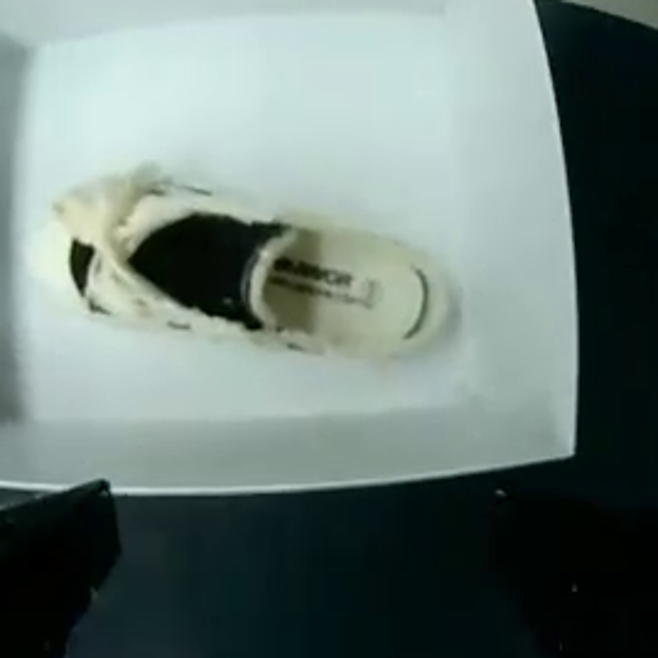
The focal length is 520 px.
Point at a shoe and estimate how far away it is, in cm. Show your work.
Location: (146, 249)
Edge pixels: (224, 336), (261, 209)
Apparent span = √((261 − 224)² + (336 − 209)²) = 132 px
Real span ≈ 7.0 cm
Depth = focal length × real span ÷ apparent span = 520 × 7.0 ÷ 132 = 27.6 cm
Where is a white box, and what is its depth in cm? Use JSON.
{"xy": [298, 45], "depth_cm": 34.0}
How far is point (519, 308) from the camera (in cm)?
26.3
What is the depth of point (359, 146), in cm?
34.2
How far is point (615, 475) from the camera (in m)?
0.348
